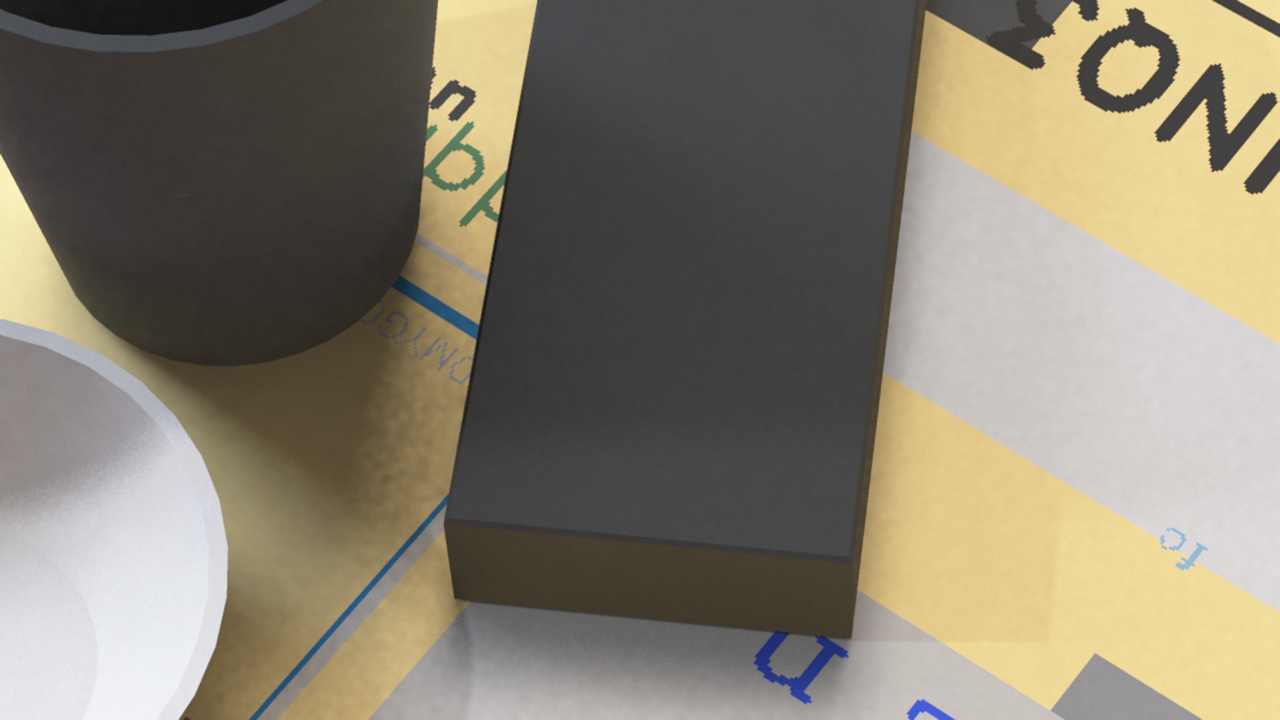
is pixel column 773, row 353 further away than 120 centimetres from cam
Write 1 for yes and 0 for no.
0
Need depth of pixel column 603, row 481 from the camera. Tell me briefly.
Close to 66.7 centimetres.
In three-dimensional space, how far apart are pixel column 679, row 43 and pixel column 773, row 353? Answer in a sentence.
I get 6.5 centimetres.
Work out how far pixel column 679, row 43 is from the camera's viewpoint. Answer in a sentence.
Its depth is about 71.3 centimetres.
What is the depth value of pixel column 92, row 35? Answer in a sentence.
It's about 61.5 centimetres away.
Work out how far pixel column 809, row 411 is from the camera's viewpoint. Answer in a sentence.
Its depth is about 67.3 centimetres.
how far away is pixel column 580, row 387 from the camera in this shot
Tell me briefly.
Estimated at 67.7 centimetres.
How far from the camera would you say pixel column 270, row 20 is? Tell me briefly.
61.5 centimetres or so.
